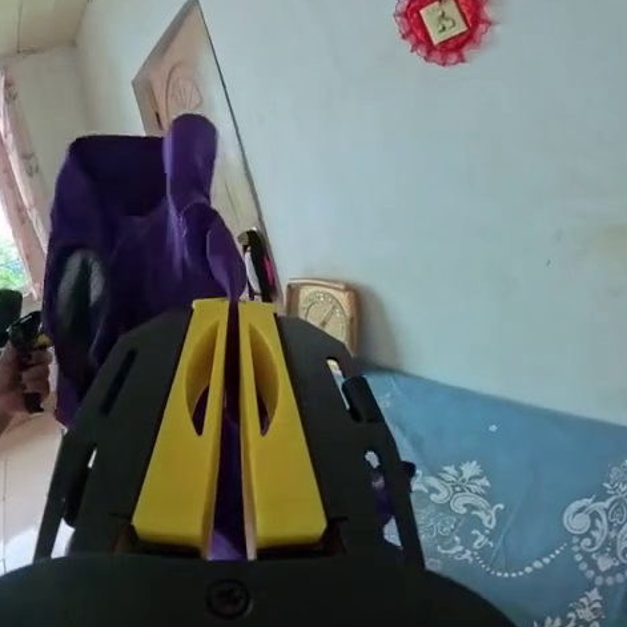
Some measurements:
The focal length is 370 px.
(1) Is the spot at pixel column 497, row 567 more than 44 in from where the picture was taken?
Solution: No
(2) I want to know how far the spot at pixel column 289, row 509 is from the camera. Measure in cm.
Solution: About 6.4 cm from the camera.
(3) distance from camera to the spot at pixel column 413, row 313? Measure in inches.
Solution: 50.8 in or so.
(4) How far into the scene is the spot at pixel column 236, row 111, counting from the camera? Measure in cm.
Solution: The camera is 151.2 cm from the spot at pixel column 236, row 111.
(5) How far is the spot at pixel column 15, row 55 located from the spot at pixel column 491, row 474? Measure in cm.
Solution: Roughly 423.6 cm.
